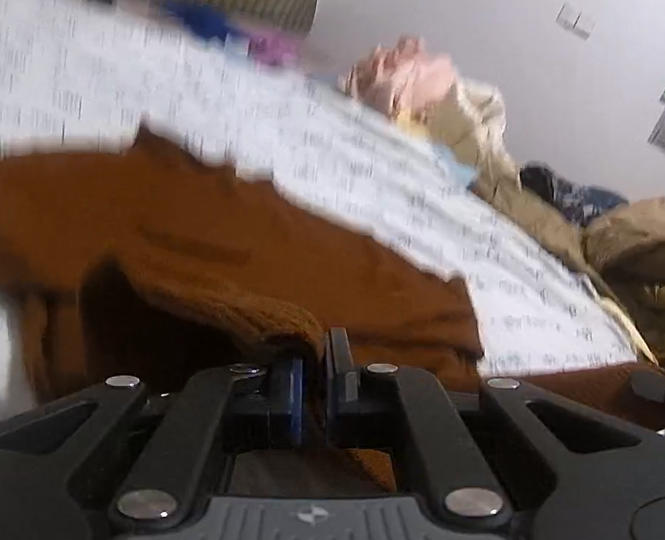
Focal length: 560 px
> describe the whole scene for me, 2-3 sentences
The view is tilted and a bit blurry, looking over a black gripper at a brown garment on a white sheet with dark markings. Pink, tan and dark fabrics are heaped along the far side of the sheet. Behind them is a plain pale wall with a switch-like plate on it.
> How far off is the surface at <520, 469> from the brown garment located at <243, 262>?
~14.4 in.
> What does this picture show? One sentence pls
A black two-jaw gripper is at a brown garment laid out on a white patterned sheet, with piles of other fabric behind it.
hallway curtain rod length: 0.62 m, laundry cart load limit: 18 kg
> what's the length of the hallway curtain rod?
The hallway curtain rod is 0.62 m long.
> how far away is the surface at <584, 293> from the surface at <173, 483>
~32.9 in.
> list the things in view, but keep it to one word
Clothes
